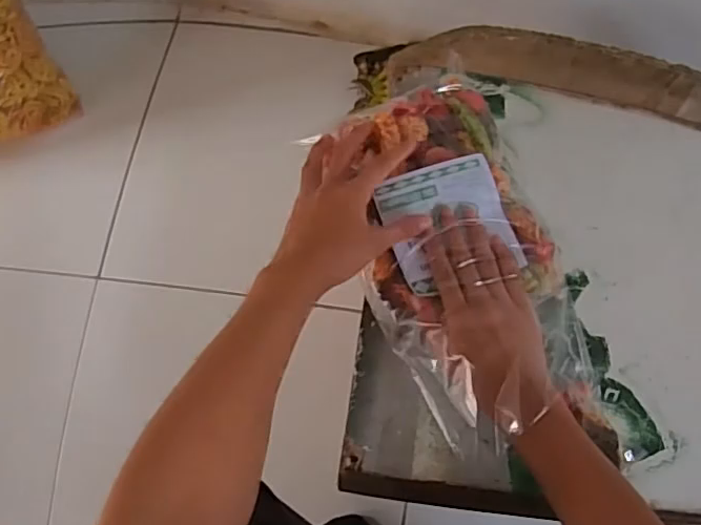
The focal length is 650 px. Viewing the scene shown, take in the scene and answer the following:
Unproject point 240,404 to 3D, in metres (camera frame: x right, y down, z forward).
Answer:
(-0.057, 0.073, 0.324)

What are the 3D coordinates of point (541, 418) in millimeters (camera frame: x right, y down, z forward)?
(126, 99, 402)

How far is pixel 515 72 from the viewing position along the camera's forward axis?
0.578m

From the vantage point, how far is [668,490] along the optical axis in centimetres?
48.9

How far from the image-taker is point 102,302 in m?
0.729

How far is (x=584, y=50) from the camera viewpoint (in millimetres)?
539

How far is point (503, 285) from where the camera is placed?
47.5 cm

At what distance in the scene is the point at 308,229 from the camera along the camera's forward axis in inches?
17.75

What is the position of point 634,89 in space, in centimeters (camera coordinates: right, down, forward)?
(27.0, -17.6, 56.3)

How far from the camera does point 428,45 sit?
58.1cm

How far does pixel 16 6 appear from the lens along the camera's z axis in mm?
726

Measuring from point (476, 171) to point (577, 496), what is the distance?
265mm

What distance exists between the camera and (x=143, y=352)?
2.333 ft
